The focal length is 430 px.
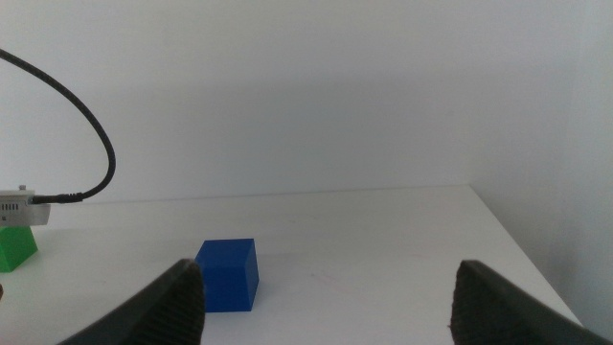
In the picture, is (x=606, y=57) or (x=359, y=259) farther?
(x=606, y=57)

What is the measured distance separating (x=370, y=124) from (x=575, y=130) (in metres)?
0.28

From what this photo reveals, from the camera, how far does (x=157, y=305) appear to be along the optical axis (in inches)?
3.48

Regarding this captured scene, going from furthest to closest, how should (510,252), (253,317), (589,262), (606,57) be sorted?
(589,262)
(606,57)
(510,252)
(253,317)

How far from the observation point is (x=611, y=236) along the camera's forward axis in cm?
53.7

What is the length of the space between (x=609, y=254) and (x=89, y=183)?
2.430ft

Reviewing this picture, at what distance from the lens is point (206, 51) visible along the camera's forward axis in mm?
606

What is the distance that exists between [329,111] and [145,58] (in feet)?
0.89

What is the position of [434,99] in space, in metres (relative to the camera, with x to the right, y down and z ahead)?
(0.191, -0.107, 0.616)

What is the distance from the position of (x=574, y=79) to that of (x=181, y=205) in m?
0.59

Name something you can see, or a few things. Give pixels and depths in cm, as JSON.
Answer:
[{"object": "blue cube", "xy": [228, 274], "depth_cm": 39.3}]

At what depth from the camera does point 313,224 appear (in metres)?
0.58

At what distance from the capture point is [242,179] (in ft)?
2.21

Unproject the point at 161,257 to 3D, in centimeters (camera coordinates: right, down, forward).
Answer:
(-16.7, 9.9, 52.1)

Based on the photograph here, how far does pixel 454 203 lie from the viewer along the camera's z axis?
606 mm

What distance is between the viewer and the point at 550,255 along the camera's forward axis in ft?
2.26

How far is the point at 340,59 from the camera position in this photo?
1.978ft
